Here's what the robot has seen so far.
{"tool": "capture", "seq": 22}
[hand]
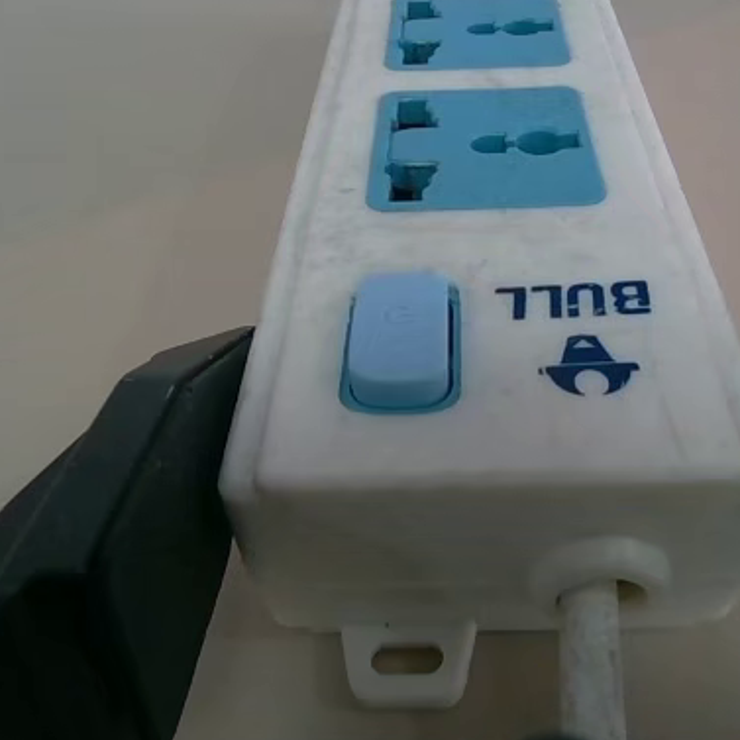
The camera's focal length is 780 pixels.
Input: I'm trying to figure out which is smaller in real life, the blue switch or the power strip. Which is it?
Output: blue switch
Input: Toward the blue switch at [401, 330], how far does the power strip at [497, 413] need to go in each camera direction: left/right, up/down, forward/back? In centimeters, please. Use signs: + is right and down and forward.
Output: [-1.0, -0.8, 0.4]
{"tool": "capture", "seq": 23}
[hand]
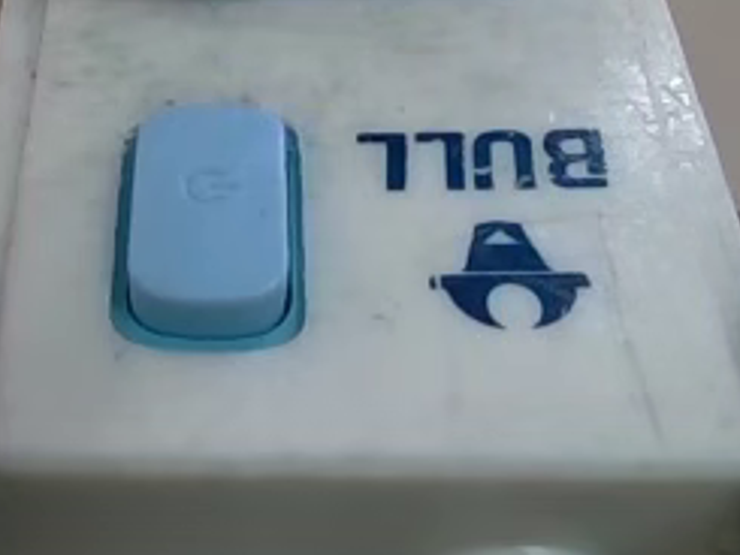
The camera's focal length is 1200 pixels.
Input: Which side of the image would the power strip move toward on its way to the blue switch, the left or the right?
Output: left
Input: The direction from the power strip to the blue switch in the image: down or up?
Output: up
